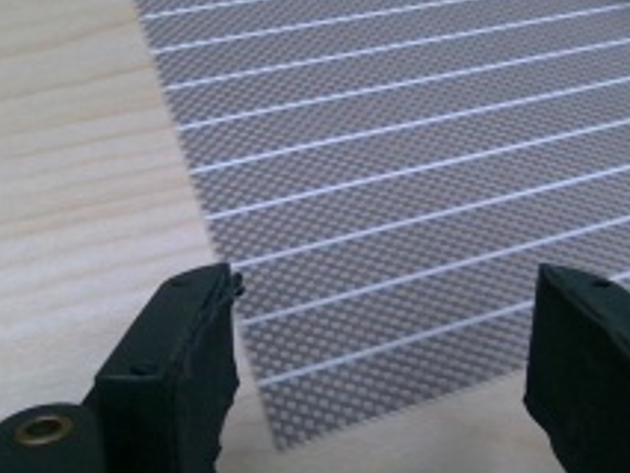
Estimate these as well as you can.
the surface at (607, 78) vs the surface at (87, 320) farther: the surface at (607, 78)
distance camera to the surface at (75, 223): 13.4 centimeters
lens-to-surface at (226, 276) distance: 9.6 centimeters
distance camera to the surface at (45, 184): 13.9 centimeters
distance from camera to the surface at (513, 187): 14.6 centimeters
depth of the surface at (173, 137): 14.8 centimeters
